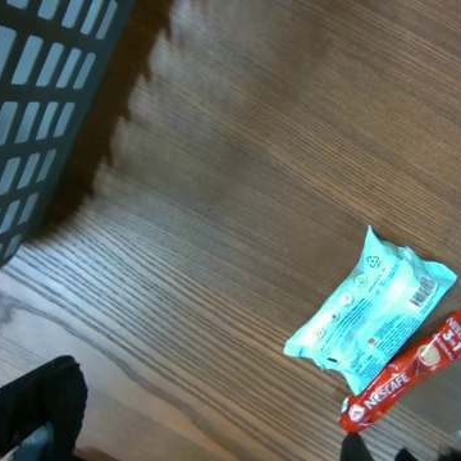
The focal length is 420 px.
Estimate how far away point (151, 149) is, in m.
0.338
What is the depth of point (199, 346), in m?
0.377
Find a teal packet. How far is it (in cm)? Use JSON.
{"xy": [378, 306], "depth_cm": 32.3}
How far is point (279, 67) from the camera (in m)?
0.318
